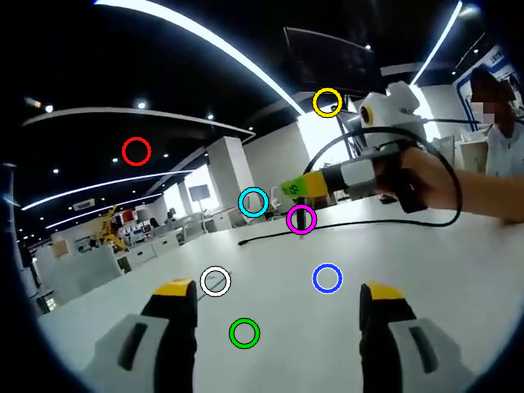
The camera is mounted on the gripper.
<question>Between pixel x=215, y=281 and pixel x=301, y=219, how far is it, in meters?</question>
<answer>The real-world distance between pixel x=301, y=219 and pixel x=215, y=281 is approximately 0.23 meters.</answer>
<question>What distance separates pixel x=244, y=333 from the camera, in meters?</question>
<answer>The distance from the camera to pixel x=244, y=333 is 0.16 meters.</answer>
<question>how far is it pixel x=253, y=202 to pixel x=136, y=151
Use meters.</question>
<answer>Measured in 3D, the distance from pixel x=253, y=202 to pixel x=136, y=151 is 3.43 meters.</answer>
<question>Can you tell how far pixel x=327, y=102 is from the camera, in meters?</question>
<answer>From the lens, pixel x=327, y=102 is about 4.02 meters away.</answer>
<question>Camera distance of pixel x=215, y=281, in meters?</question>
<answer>The distance between the lens and pixel x=215, y=281 is 0.31 meters.</answer>
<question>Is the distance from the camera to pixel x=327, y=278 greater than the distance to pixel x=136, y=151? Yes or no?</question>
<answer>no</answer>
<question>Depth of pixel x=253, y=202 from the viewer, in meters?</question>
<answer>The estimated depth of pixel x=253, y=202 from the camera is 4.56 meters.</answer>
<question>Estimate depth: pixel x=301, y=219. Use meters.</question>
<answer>Looking through the camera, pixel x=301, y=219 is about 0.21 meters away.</answer>
